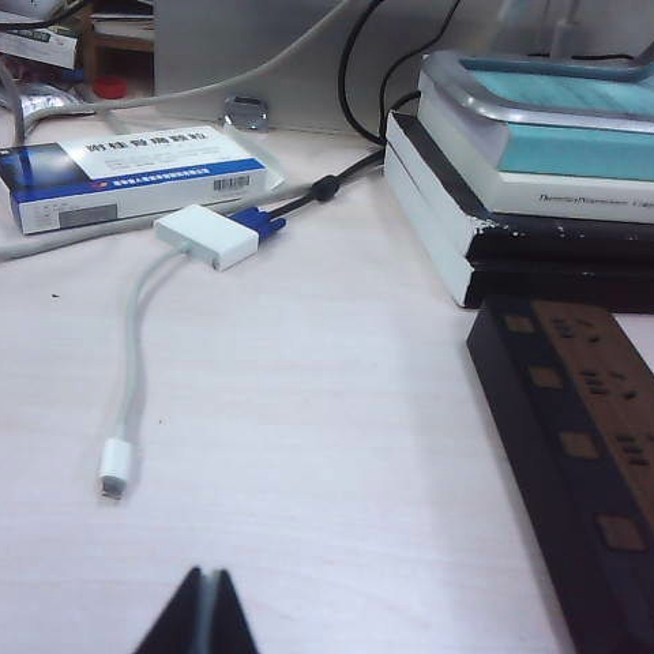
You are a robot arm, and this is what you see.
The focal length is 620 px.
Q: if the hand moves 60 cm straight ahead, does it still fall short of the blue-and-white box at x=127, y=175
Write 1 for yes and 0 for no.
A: 0
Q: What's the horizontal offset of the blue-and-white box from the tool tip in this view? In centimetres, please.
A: Left 9.6 cm
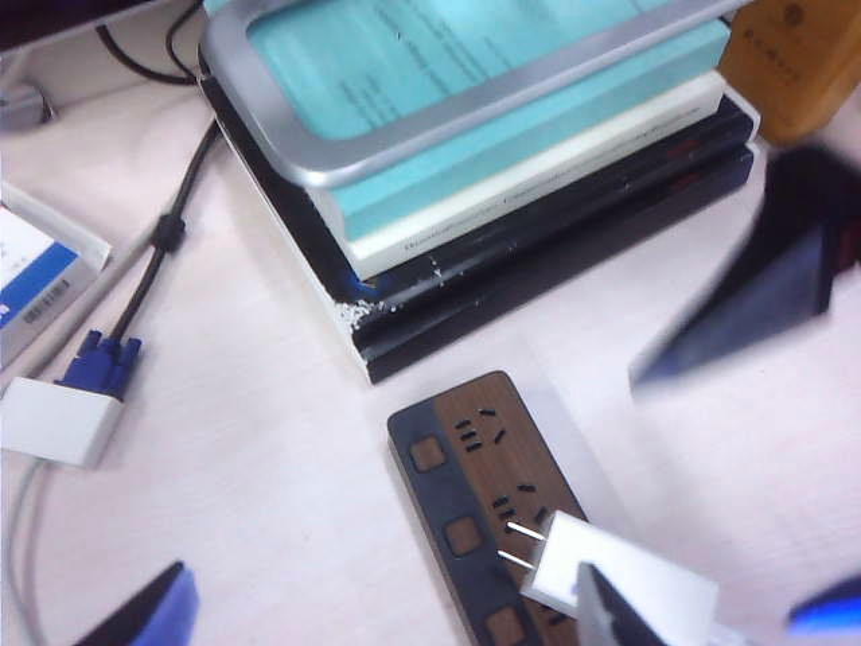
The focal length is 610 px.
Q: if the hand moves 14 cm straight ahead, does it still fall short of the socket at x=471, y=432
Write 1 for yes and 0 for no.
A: 1
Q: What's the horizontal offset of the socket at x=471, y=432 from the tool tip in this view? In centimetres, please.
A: Right 2.2 cm
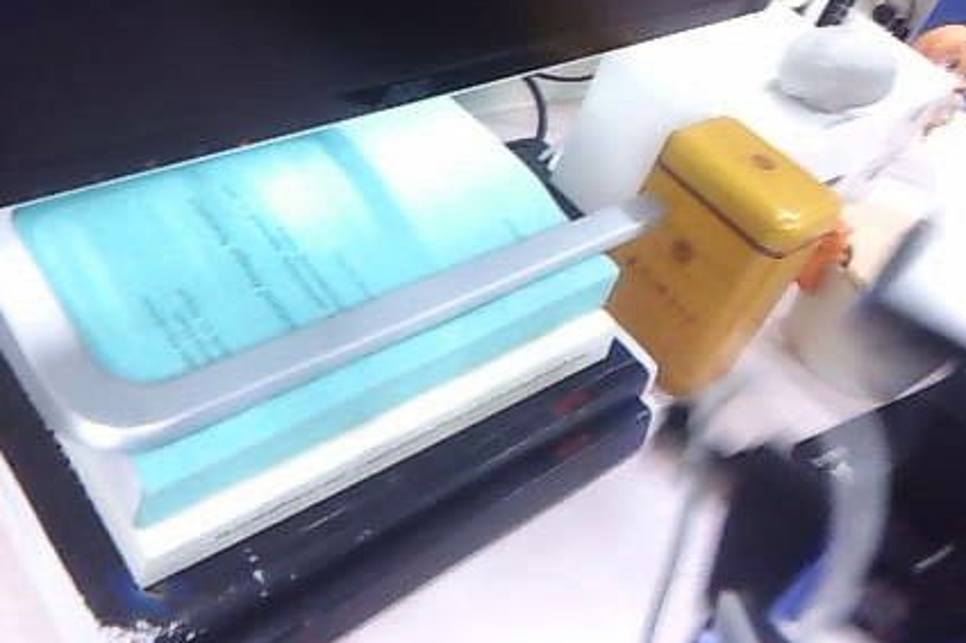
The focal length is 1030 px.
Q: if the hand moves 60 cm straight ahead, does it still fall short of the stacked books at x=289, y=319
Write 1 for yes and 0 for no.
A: 0
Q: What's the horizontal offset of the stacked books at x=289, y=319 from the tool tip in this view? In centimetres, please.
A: Left 4.5 cm
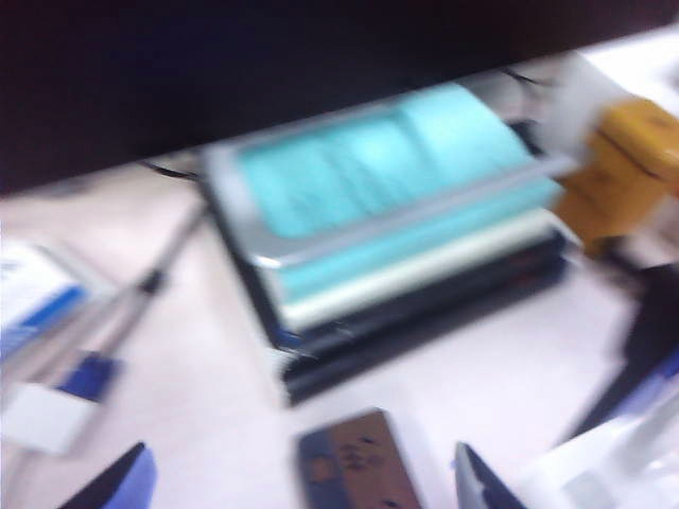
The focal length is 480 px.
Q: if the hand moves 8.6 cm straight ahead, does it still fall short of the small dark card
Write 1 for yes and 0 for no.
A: 1
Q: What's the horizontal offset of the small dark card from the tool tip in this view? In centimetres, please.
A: Right 1.3 cm
